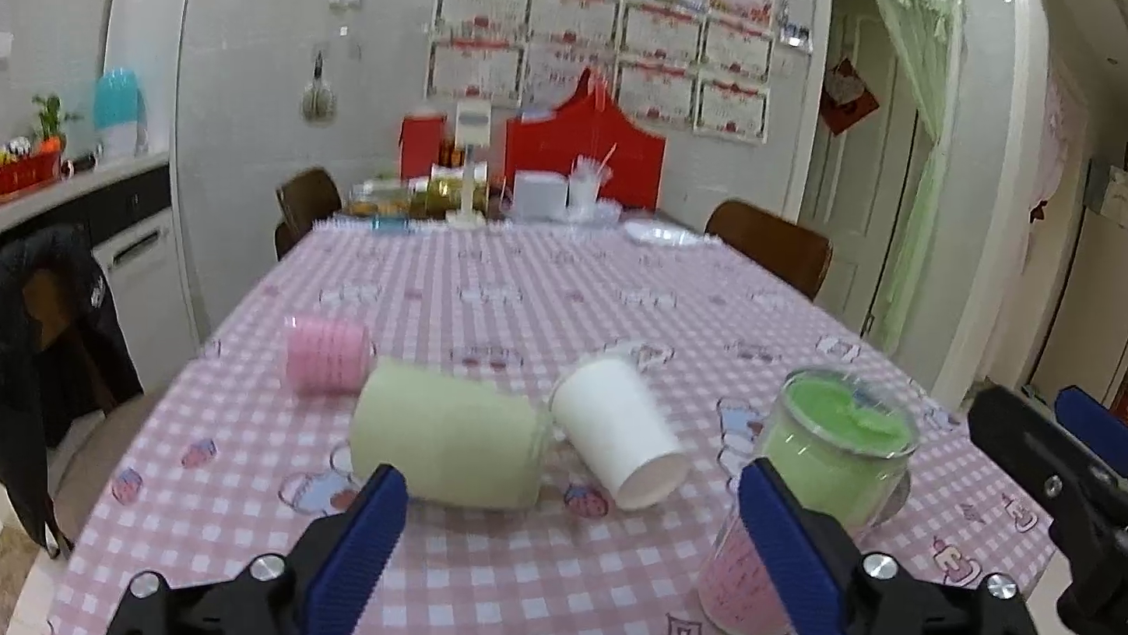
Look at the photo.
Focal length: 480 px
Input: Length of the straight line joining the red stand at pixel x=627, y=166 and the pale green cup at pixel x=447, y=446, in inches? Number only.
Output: 43.7
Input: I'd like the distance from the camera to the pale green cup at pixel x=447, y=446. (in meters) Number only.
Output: 0.245
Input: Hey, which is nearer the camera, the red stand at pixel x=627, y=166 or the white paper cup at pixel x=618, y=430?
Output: white paper cup
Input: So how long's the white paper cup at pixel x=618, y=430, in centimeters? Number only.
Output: 10.5
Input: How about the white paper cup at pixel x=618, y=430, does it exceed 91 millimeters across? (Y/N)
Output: N.
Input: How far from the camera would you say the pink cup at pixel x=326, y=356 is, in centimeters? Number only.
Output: 33.7
